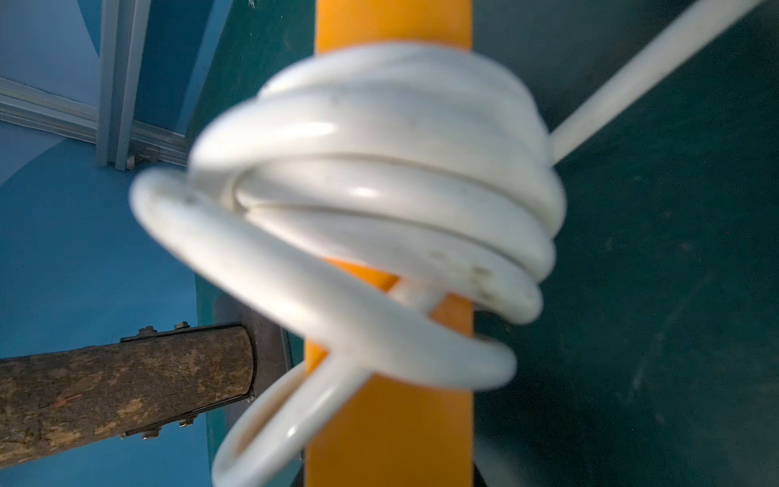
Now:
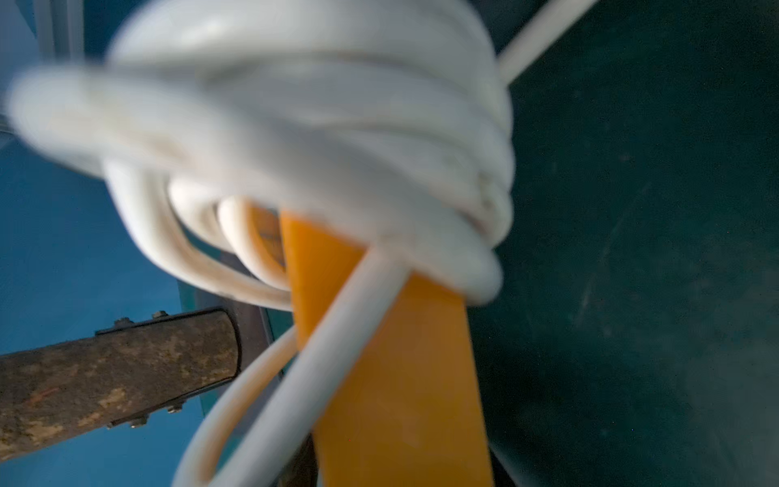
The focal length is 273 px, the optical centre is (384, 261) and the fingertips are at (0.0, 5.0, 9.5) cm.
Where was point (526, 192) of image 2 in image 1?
[576, 264]
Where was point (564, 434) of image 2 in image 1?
out of view
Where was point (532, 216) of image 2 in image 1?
[581, 287]
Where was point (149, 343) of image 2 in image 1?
[171, 354]
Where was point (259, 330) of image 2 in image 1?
[278, 351]
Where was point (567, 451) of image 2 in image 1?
out of view
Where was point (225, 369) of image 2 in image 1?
[239, 386]
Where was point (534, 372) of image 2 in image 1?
[576, 446]
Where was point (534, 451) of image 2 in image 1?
out of view
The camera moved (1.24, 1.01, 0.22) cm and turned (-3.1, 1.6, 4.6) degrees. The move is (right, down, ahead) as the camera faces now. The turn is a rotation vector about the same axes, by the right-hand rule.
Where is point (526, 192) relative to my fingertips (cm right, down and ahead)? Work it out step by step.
In image 1: (576, 264)
Lens distortion: small, but non-square pixels can throw off triangulation
Depth by eye ~ 7.7 cm
Right of the camera = (x - centre x) * depth / focal length = (526 - 384) * 7.7 / 273 = 4.0 cm
Down from the camera = (y - centre y) * depth / focal length = (192 - 261) * 7.7 / 273 = -1.9 cm
From the fingertips = (right, down, depth) - fingertips = (4.0, -1.9, 7.7) - (0.0, 5.0, 9.5) = (4.0, -6.9, -1.8) cm
Between the fingers? no
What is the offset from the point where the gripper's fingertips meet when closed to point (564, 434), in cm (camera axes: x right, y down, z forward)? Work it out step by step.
In image 1: out of view, so can't triangulate
Depth by eye ~ 7.6 cm
Right of the camera ~ 5.0 cm
Down from the camera ~ 4.5 cm
From the fingertips = (right, down, depth) - fingertips = (5.0, 4.5, 7.6) - (0.0, 5.0, 9.5) = (5.0, -0.5, -1.9) cm
Between the fingers? no
